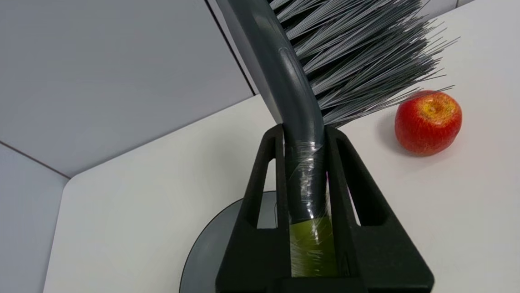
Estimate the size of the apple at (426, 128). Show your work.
True span ≈ 8.3 cm
Endpoints: (423, 155), (432, 91)
Span in pixels = √((432 − 423)² + (155 − 91)²) = 65 px
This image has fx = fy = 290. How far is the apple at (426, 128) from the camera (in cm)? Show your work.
Depth = focal length × true span / span in pixels = 290 × 8.3 / 65 = 37.0 cm
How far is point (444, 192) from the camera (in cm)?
36.5
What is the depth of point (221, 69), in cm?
50.1
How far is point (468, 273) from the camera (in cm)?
31.0
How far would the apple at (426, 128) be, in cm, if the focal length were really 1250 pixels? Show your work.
Depth = focal length × true span / span in pixels = 1250 × 8.3 / 65 = 159.6 cm
